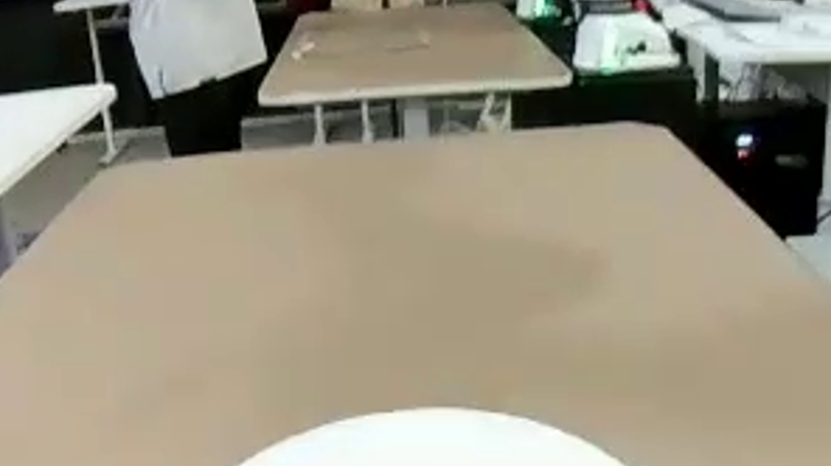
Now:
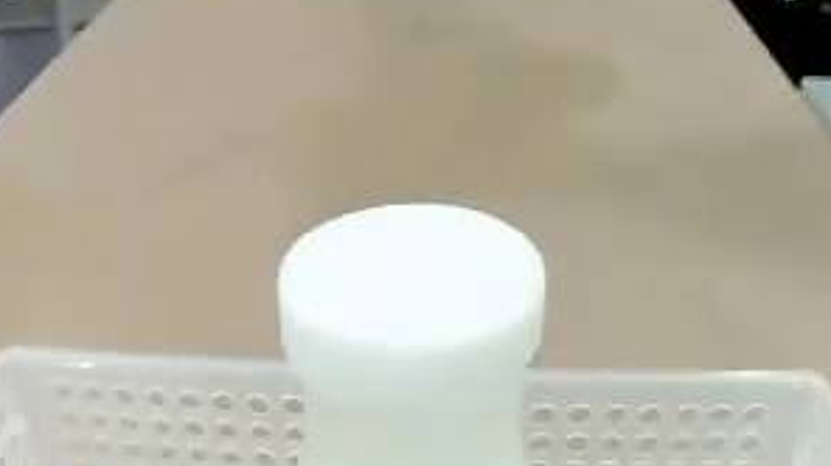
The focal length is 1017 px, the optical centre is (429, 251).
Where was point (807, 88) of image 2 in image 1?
[795, 248]
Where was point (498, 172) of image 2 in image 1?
[492, 377]
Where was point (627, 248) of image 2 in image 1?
[650, 450]
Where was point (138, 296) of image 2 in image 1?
out of view
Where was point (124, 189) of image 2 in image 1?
[74, 424]
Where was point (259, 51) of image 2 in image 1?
[215, 261]
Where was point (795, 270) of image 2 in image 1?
out of view
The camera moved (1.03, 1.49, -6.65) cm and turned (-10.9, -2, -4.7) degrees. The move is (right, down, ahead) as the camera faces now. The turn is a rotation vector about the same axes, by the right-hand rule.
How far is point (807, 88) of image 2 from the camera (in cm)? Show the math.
In image 1: (795, 248)
Lens distortion: too large to triangulate
Depth by eye ≈ 104.2 cm
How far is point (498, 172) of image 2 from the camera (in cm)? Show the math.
In image 1: (492, 377)
Lens distortion: small
Without the rotation = (492, 377) rotated by (10.9, 2, 4.7) degrees = (525, 189)
Disparity in x = 525 − 498 = 27 px
Pixels from centre = 525 − 429 = 96 px
Depth = (focal length × move right − pixels from centre × move ahead) ÷ disparity = (1017 × 1.03 − 96 × (-6.65)) ÷ 27 = (1047.51 − (-638.4)) ÷ 27 = 1685.91 ÷ 27 = 62.4 cm
